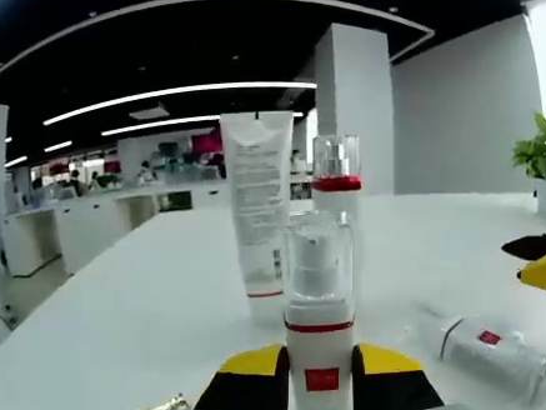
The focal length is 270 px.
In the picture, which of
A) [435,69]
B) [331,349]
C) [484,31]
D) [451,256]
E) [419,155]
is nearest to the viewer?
[331,349]

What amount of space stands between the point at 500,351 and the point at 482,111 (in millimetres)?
2987

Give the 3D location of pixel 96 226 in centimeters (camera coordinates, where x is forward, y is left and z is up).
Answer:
(198.6, 158.8, -15.4)

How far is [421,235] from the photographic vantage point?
0.462m

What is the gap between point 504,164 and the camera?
181.4 centimetres

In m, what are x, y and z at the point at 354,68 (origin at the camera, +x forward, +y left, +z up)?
(2.770, -0.906, 1.661)

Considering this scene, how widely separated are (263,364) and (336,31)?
11.308 ft

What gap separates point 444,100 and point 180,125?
15.246ft

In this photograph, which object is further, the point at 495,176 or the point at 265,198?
the point at 495,176

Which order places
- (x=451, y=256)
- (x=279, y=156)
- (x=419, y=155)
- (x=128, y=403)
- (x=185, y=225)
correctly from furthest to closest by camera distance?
(x=419, y=155)
(x=185, y=225)
(x=451, y=256)
(x=279, y=156)
(x=128, y=403)

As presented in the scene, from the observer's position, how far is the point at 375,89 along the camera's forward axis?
2.840 metres

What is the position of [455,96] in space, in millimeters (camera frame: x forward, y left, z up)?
(2378, -2059, 1334)

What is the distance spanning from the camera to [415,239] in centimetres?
44.0

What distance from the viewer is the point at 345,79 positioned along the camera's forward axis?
2780 millimetres

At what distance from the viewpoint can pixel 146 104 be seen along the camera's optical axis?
444.1cm

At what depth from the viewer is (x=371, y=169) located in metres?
2.988

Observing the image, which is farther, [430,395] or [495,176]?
[495,176]

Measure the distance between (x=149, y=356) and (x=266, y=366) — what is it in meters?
0.160

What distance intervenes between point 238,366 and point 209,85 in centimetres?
485.3

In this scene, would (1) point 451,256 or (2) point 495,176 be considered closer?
(1) point 451,256

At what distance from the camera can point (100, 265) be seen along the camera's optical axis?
16.12 inches

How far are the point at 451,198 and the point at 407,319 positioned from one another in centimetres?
95.4

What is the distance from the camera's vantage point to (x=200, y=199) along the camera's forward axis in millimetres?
2215
